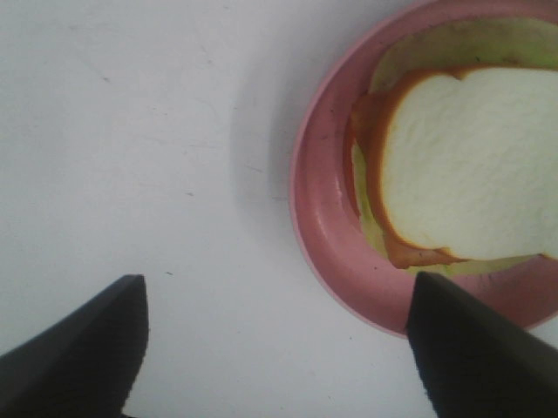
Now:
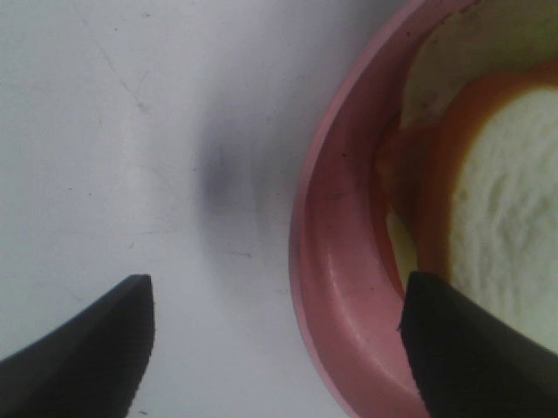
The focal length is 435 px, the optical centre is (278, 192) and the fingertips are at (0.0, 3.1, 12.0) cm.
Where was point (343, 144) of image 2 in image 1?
[331, 104]
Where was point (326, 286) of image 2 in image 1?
[309, 197]
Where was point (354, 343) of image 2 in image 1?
[321, 236]
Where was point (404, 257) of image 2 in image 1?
[358, 173]
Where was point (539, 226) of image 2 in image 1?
[433, 151]
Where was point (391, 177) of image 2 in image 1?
[358, 121]
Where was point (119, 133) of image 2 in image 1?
[192, 77]
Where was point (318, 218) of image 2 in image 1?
[309, 150]
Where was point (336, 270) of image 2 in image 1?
[316, 186]
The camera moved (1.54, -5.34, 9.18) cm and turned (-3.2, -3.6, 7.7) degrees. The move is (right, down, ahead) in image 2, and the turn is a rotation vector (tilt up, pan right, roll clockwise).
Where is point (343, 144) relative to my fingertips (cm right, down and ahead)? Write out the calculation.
In image 1: (331, 104)
Lens distortion: small
Corrected for the turn = (331, 104) rotated by (3.2, 3.6, -7.7) degrees = (346, 69)
Shift in y = 69 - 144 = -75 px
Pixels from centre = 69 - 192 = -123 px
Depth = (focal length × move down - pixels from centre × move ahead) / shift = (435 × (-5.34) - (-123) × 9.18) / (-75) = (-2322.9 - (-1129.14)) / (-75) = -1193.76 / (-75) = 15.9 cm
Right of the camera = (x - centre x) × depth / focal length = (343 - 278) × 15.9 / 435 = 2.4 cm
Down from the camera = (y - centre y) × depth / focal length = (144 - 192) × 15.9 / 435 = -1.8 cm
From the fingertips = (right, down, depth) - fingertips = (2.4, -1.8, 15.9) - (0.0, 3.1, 12.0) = (2.4, -4.9, 3.9) cm
Would the fingertips close on that exact spot? no
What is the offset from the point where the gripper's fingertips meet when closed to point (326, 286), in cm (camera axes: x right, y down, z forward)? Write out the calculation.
In image 1: (309, 197)
Lens distortion: small
Corrected for the turn = (309, 197) rotated by (3.2, 3.6, -7.7) degrees = (335, 167)
Shift in y = 167 - 286 = -119 px
Pixels from centre = 167 - 192 = -25 px
Depth = (focal length × move down - pixels from centre × move ahead) / shift = (435 × (-5.34) - (-25) × 9.18) / (-119) = (-2322.9 - (-229.5)) / (-119) = -2093.4 / (-119) = 17.6 cm
Right of the camera = (x - centre x) × depth / focal length = (326 - 278) × 17.6 / 435 = 1.9 cm
Down from the camera = (y - centre y) × depth / focal length = (286 - 192) × 17.6 / 435 = 3.8 cm
From the fingertips = (right, down, depth) - fingertips = (1.9, 3.8, 17.6) - (0.0, 3.1, 12.0) = (1.9, 0.7, 5.6) cm
Would the fingertips close on that exact spot? no
